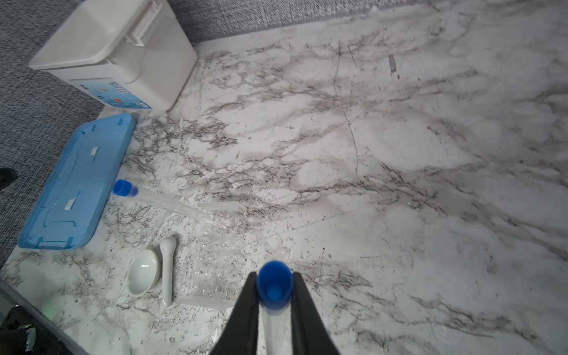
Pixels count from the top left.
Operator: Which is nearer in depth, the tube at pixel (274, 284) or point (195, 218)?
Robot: tube at pixel (274, 284)
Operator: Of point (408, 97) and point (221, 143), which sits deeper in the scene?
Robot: point (221, 143)
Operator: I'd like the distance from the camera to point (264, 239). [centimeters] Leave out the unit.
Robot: 30.4
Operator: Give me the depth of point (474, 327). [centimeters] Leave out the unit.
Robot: 20.0
